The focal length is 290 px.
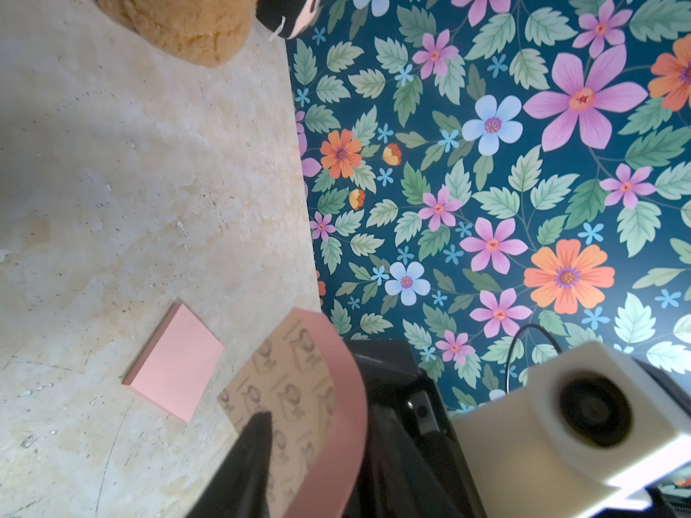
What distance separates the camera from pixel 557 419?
3.81 inches

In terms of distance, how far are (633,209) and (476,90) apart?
301 millimetres

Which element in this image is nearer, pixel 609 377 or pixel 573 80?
pixel 609 377

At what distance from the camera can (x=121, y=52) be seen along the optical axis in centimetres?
23.4

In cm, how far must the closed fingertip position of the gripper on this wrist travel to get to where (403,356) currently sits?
5.4

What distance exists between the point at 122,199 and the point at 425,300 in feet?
1.782

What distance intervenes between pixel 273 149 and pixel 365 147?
0.204 m

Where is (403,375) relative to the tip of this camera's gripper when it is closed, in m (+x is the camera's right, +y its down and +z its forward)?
(0.033, -0.001, 0.040)

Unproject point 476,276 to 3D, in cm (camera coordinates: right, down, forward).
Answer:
(25.1, 3.3, 58.0)

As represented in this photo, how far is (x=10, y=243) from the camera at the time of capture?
0.532 feet

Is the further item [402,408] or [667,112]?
[667,112]

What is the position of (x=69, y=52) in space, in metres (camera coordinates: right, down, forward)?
(-0.202, -0.141, 0.197)

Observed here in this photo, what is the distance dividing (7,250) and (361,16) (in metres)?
0.604

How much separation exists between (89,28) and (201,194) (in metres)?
0.148

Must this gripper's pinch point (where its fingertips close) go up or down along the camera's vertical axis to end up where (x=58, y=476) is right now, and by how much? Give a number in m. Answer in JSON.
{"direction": "down", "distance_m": 0.085}

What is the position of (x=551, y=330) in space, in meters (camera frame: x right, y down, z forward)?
(0.376, 0.123, 0.559)

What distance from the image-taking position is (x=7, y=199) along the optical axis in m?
0.162

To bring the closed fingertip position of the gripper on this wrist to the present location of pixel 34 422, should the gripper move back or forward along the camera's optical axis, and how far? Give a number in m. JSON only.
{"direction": "forward", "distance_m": 0.073}

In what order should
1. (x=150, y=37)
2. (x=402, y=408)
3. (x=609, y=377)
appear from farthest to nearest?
1. (x=150, y=37)
2. (x=402, y=408)
3. (x=609, y=377)

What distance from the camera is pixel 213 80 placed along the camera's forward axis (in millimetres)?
339

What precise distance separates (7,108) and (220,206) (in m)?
0.187

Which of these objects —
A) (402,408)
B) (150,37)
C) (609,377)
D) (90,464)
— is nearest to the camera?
(609,377)

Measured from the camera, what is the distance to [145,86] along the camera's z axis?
254 mm

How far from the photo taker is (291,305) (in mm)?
496

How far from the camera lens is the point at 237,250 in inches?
14.44

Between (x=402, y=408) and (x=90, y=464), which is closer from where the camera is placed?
(x=402, y=408)

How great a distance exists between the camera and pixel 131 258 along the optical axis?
23.3 cm
